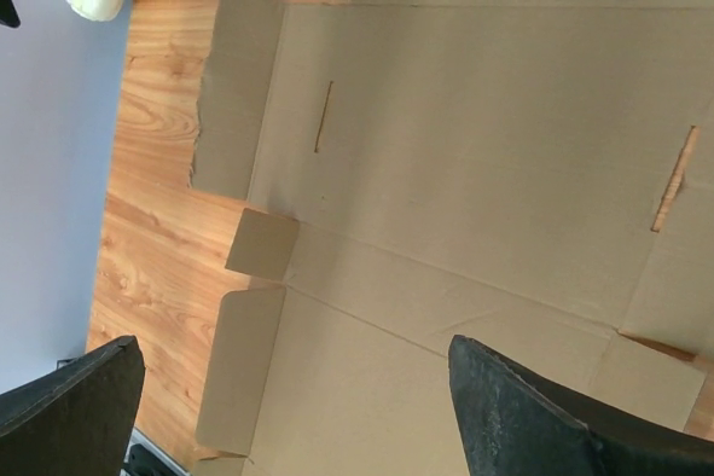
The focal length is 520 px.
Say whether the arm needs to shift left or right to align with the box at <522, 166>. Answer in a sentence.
With the gripper as reference, the box at <522, 166> sits to the right.
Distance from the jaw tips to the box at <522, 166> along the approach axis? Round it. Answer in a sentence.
Ignoring sideways offset, the box at <522, 166> is ahead of the fingertips along the tool axis by 8 inches.
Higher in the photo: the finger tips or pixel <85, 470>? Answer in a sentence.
The finger tips are higher in the photo.
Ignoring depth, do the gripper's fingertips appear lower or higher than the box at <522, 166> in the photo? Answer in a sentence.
The gripper's fingertips are lower in the photo.
